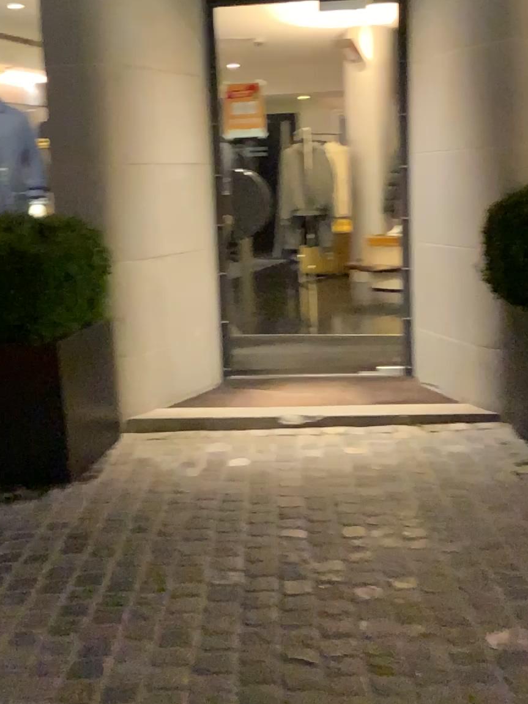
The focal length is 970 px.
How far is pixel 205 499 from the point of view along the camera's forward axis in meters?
3.75

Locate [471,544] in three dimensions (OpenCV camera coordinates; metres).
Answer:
(0.66, 0.62, 3.17)

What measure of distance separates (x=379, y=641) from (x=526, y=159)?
251 centimetres

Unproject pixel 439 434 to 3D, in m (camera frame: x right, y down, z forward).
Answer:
(0.78, 0.37, 4.37)

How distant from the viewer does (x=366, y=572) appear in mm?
3032

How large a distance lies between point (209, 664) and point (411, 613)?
1.92 ft

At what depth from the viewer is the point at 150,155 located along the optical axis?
16.0 ft

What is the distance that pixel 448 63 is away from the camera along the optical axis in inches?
176

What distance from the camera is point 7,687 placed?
2.51 meters

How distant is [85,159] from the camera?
14.7ft

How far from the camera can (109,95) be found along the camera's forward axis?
4508 millimetres

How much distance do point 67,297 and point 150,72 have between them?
151cm

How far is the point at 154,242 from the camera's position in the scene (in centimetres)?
492

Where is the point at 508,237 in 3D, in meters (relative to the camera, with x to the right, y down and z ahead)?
(0.95, -0.44, 3.74)

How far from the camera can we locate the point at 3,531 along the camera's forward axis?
3.55 metres
